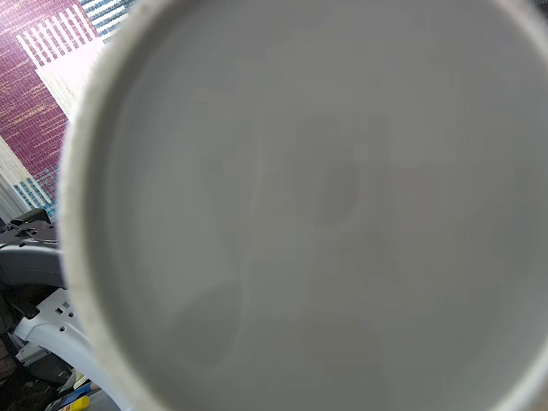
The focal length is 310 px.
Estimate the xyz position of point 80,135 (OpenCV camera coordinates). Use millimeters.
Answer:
(-26, -9, 47)

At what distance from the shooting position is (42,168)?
28.55 inches

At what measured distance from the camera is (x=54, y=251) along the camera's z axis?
37.9 cm

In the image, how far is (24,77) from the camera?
66.4 centimetres

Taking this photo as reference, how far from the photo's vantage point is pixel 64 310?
18.23 inches

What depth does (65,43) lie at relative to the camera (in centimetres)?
64.2

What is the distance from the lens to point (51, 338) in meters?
0.451

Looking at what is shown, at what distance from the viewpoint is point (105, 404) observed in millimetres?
810

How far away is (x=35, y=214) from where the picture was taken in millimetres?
432

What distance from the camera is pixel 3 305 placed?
0.433 m
